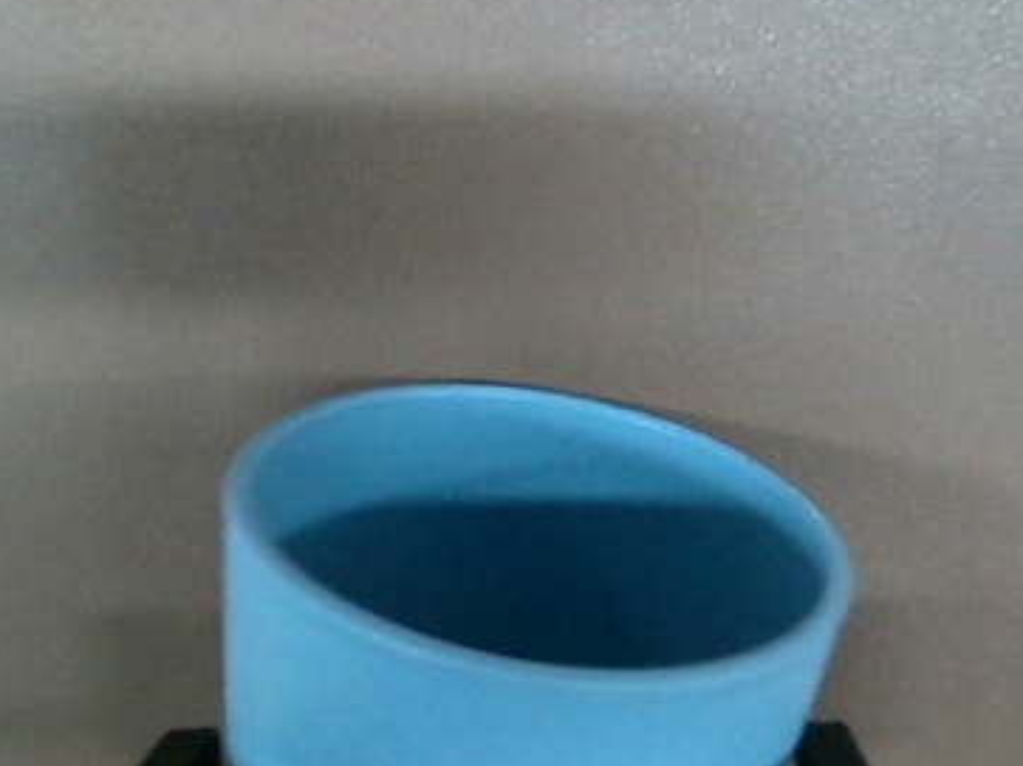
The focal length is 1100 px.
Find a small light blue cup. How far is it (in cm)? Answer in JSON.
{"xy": [535, 620], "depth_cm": 17.5}
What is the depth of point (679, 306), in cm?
16.1
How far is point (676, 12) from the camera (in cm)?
15.1
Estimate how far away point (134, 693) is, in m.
0.180
